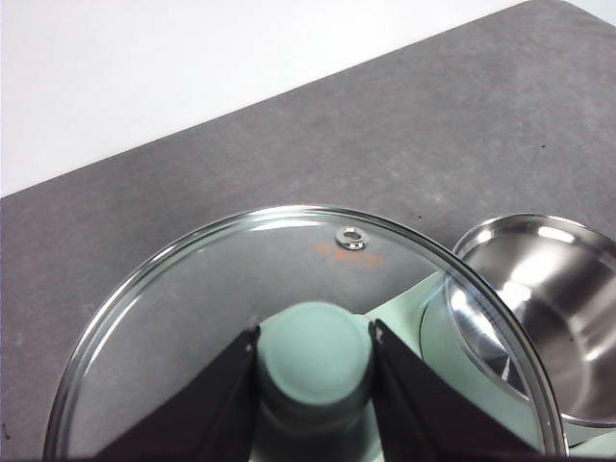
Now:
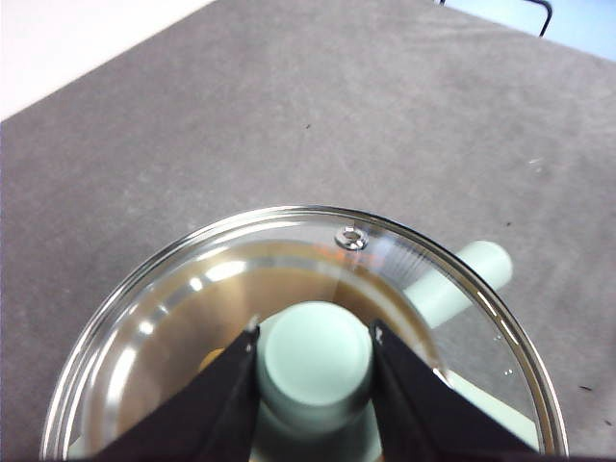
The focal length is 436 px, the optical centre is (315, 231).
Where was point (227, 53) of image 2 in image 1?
[481, 68]
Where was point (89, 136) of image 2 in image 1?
[367, 111]
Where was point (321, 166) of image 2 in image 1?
[550, 181]
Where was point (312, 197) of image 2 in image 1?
[538, 204]
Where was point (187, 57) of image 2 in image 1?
[447, 65]
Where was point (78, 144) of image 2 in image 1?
[359, 115]
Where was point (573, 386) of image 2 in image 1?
out of view
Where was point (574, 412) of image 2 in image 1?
out of view
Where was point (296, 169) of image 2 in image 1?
[528, 179]
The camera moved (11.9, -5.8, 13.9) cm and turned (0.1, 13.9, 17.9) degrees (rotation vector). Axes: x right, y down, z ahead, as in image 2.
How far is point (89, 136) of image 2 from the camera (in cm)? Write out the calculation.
Same point in image 1: (367, 111)
Lens distortion: small
With the camera's turn undone = (367, 111) rotated by (-0.1, -13.9, -17.9) degrees = (223, 117)
Shift in x = 223 − 89 = 134 px
Pixels from centre = 223 − 315 = -92 px
Depth = (focal length × move right − pixels from centre × move ahead) ÷ shift = (436 × 11.9 − (-92) × 13.9) ÷ 134 = (5188.4 − (-1278.8)) ÷ 134 = 6467.2 ÷ 134 = 48.3 cm
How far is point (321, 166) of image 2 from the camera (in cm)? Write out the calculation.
Same point in image 1: (550, 181)
Lens distortion: small
With the camera's turn undone = (550, 181) rotated by (-0.1, -13.9, -17.9) degrees = (405, 138)
Shift in x = 405 − 321 = 84 px
Pixels from centre = 405 − 315 = 90 px
Depth = (focal length × move right − pixels from centre × move ahead) ÷ shift = (436 × 11.9 − 90 × 13.9) ÷ 84 = (5188.4 − 1251) ÷ 84 = 3937.4 ÷ 84 = 46.9 cm
